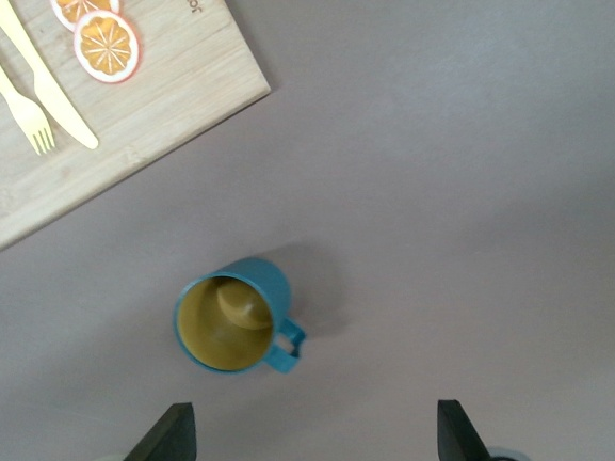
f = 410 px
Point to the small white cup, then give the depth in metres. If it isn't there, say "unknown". unknown
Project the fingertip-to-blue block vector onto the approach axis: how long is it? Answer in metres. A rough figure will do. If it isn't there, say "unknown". unknown
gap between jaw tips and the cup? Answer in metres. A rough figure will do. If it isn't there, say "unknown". around 0.27 m
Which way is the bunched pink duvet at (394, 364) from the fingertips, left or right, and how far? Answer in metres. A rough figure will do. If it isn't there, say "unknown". unknown
